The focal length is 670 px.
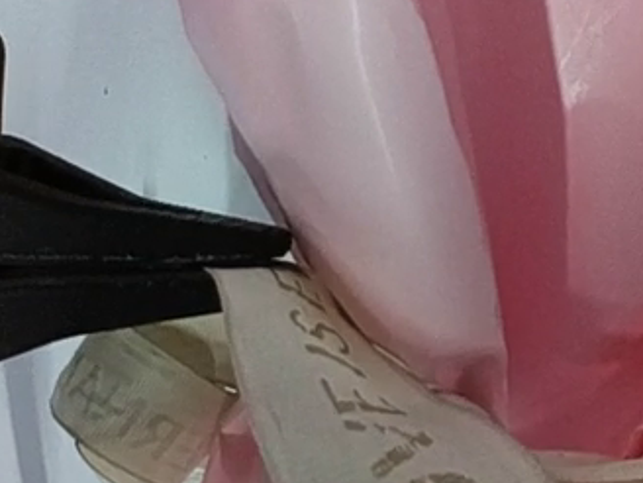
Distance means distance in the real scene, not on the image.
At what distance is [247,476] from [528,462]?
52 millimetres

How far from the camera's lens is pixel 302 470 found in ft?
0.27

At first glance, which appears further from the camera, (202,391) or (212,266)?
(202,391)

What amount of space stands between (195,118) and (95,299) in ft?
0.53

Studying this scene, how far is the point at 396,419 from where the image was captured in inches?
3.41

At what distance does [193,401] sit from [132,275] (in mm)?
40

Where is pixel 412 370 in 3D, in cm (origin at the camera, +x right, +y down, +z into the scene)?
(1.3, 1.9, 9.8)

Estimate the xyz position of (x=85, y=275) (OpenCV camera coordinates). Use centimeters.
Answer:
(-3.6, 0.5, 9.8)

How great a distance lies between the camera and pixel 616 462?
90 mm

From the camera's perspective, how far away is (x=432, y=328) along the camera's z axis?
0.10 metres

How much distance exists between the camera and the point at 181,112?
0.841 ft

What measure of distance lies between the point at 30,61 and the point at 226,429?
0.34 m

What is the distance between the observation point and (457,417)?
0.292ft

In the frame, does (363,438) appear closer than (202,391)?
Yes

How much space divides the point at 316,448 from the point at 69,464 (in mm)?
370

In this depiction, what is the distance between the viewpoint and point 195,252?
9.9 centimetres

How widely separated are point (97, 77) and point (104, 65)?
0.033 ft

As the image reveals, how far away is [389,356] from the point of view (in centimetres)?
9.8

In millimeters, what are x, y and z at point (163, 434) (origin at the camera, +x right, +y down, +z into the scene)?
(-31, 37, 127)

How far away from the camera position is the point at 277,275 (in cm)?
10.3
